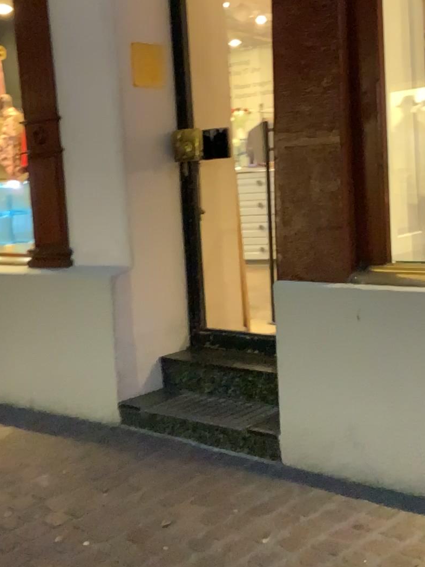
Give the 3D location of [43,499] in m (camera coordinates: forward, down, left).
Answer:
(3.13, 0.77, 0.60)

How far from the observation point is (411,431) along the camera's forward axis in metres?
2.94

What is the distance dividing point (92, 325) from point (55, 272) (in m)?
0.37

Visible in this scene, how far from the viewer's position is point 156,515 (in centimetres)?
292

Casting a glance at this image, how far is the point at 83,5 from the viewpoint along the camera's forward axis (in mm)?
3899

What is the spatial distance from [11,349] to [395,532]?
238 centimetres

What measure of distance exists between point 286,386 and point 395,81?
45.8 inches

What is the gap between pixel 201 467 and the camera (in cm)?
331

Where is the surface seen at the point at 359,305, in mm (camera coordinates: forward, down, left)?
(3009, 73, -510)

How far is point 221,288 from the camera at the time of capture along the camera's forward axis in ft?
14.5

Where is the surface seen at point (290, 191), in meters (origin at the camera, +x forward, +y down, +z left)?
(3.09, -0.33, -0.28)

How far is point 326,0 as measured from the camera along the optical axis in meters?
2.96

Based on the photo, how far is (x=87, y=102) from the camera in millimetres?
3982

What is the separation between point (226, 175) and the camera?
430cm

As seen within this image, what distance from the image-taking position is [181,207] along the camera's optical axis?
4.31m
